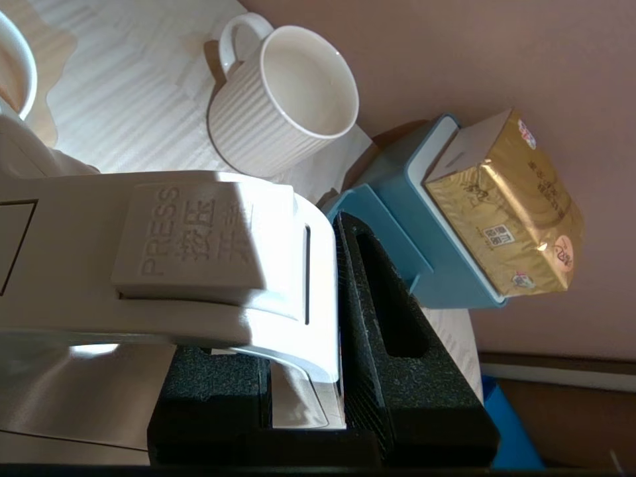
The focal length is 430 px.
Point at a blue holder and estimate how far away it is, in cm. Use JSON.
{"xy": [389, 203], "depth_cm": 38.5}
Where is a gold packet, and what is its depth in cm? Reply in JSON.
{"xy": [492, 184], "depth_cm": 32.4}
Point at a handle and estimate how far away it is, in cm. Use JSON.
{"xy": [263, 25], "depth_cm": 32.1}
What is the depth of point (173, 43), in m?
0.34
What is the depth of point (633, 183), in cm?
36.2
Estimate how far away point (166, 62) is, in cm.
33.3
